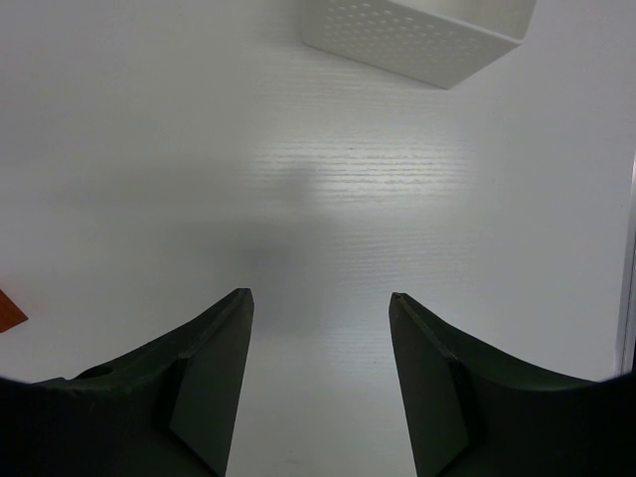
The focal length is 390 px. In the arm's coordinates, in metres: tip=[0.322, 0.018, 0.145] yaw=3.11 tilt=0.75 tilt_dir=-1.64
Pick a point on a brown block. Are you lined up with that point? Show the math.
Brown block: at (12, 315)
Where the gripper would land, going straight down: (311, 248)
Offset right in the picture: about -0.228 m
Offset up in the picture: about -0.048 m
Picture right, in the arm's axes = (cos(yaw), sin(yaw)) = (cos(3.11), sin(3.11)) = (-1.000, 0.032)
Picture up, in the arm's axes = (-sin(yaw), cos(yaw)) = (-0.032, -1.000)
Move = offset right * picture right + offset up * picture up = -0.228 * (-1.000, 0.032) + (-0.048) * (-0.032, -1.000) = (0.230, 0.041) m
Target = tip + move = (0.322, 0.018) + (0.230, 0.041) = (0.552, 0.059) m
Distance to move = sqrt(0.230^2 + 0.041^2) = 0.234 m
Lined up (within 0.02 m)? 0.234 >= 0.02, so no
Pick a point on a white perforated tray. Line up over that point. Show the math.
White perforated tray: at (435, 42)
Where the gripper would land, going straight down: (311, 248)
Offset right in the picture: about 0.071 m
Offset up in the picture: about 0.129 m
Picture right, in the arm's axes = (cos(yaw), sin(yaw)) = (cos(3.11), sin(3.11)) = (-1.000, 0.032)
Picture up, in the arm's axes = (-sin(yaw), cos(yaw)) = (-0.032, -1.000)
Move = offset right * picture right + offset up * picture up = 0.071 * (-1.000, 0.032) + 0.129 * (-0.032, -1.000) = (-0.075, -0.127) m
Target = tip + move = (0.322, 0.018) + (-0.075, -0.127) = (0.247, -0.109) m
Distance to move = sqrt((-0.075)^2 + (-0.127)^2) = 0.147 m
Lined up to begin with (within 0.02 m)? 0.147 >= 0.02, so no
